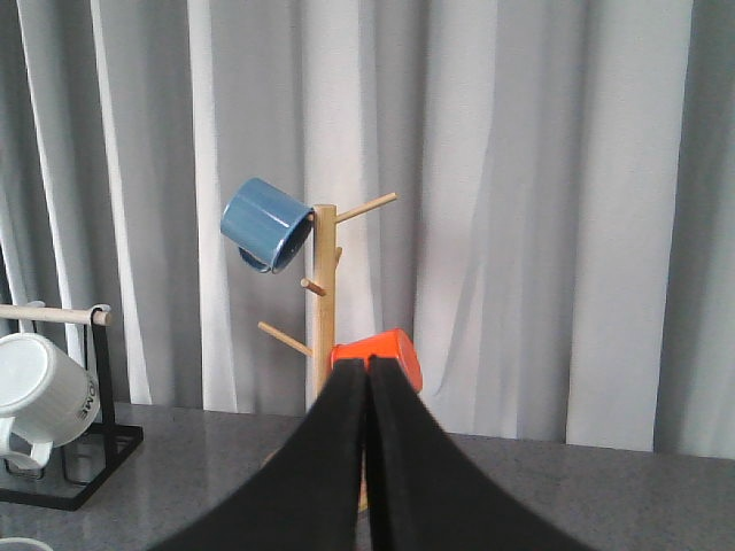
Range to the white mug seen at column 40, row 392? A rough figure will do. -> Roughly 51 cm
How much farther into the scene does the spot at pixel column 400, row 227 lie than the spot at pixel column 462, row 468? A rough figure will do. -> Roughly 59 cm
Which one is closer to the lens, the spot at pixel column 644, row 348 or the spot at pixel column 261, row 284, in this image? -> The spot at pixel column 644, row 348
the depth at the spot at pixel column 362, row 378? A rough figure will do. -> Roughly 10 cm
